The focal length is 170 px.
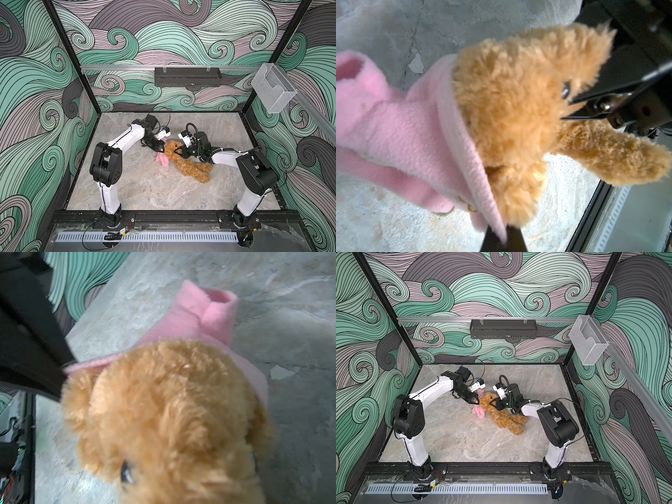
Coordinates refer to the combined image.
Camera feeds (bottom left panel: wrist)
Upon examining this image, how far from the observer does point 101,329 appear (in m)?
0.43

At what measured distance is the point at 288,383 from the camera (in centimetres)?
14.8

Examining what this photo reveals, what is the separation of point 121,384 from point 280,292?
0.21 m

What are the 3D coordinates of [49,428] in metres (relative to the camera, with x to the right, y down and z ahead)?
(-0.253, 0.100, 0.392)

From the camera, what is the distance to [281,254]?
0.647 ft

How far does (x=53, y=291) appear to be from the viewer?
52.4 centimetres

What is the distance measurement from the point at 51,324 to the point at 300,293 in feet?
0.76

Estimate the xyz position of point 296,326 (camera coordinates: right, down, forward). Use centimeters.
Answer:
(13.4, -5.0, 15.9)

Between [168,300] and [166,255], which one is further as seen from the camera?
[166,255]

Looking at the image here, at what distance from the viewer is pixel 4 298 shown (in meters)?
0.09

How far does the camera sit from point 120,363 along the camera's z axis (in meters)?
0.07

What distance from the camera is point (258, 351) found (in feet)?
0.57

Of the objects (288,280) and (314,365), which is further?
(288,280)

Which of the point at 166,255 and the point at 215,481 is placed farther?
the point at 166,255

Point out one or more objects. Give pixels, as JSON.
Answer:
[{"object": "sleeve", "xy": [219, 298]}]

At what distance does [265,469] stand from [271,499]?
20 mm

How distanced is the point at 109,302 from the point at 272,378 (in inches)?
17.51

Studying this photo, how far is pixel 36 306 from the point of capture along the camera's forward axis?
9.6 centimetres
